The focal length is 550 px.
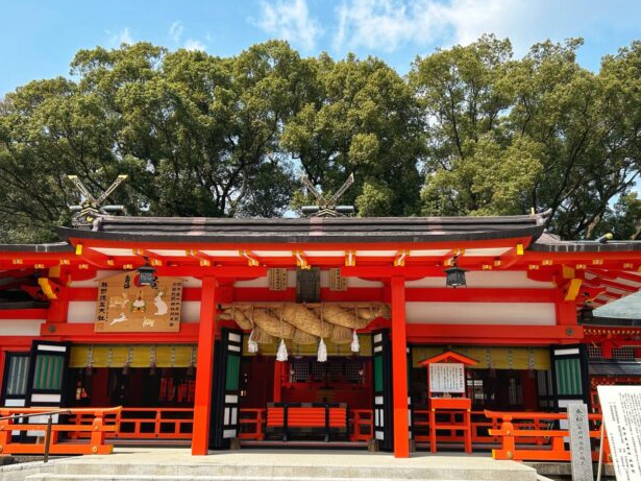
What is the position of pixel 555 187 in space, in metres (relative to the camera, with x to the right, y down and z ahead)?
(11.95, -2.70, 28.24)

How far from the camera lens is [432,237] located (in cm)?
930

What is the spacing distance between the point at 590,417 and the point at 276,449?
5.81m

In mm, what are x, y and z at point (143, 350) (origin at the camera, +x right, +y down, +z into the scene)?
(-3833, 2372, 11962)

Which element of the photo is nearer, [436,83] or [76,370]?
[76,370]

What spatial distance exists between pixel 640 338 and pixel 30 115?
28244 mm

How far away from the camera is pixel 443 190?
2631cm

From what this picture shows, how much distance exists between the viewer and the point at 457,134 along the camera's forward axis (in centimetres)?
2884

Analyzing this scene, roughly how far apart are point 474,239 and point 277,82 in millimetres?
20670

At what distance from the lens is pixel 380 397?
1089 cm

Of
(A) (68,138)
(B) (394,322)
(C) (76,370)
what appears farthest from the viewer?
(A) (68,138)

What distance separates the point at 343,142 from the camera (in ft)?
91.8

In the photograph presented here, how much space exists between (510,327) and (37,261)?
9383mm

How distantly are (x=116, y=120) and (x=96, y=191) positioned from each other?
3.59 m

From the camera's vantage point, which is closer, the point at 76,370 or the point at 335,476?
the point at 335,476

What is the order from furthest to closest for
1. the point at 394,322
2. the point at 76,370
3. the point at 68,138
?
1. the point at 68,138
2. the point at 76,370
3. the point at 394,322

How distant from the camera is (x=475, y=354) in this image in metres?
11.6

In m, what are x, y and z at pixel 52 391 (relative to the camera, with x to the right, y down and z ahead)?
(-5.54, 3.13, 11.43)

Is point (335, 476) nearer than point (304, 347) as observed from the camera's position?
Yes

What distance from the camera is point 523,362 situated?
11.5 meters

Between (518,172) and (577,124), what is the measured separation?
5.18 metres

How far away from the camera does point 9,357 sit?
11607mm

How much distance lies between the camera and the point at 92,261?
1057cm
